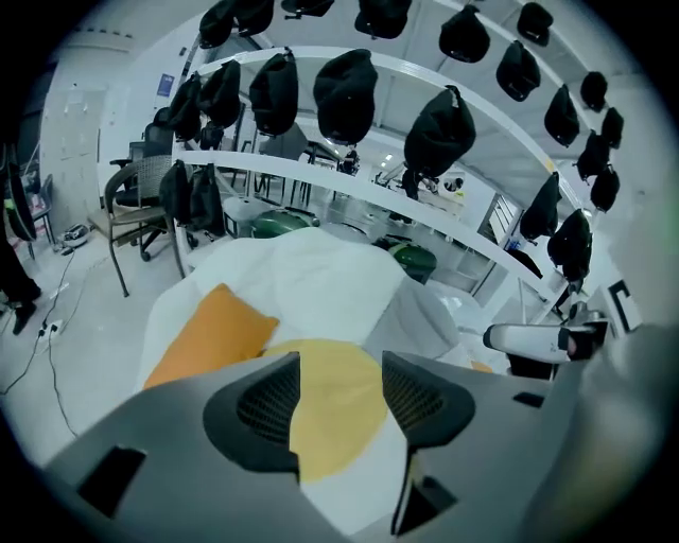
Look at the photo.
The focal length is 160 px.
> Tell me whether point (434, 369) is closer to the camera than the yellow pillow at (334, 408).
Yep
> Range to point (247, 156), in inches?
15.3
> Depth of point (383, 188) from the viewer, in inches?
15.8
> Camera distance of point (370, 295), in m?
0.514
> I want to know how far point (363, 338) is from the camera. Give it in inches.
18.5
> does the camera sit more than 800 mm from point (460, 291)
Yep
